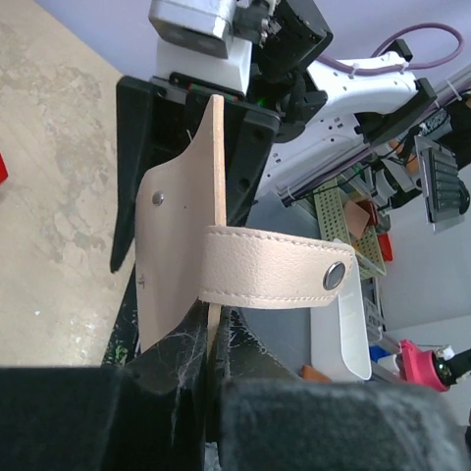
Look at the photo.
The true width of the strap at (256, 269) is 2 cm.
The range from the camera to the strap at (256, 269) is 10 cm.
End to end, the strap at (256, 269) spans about 4 cm.
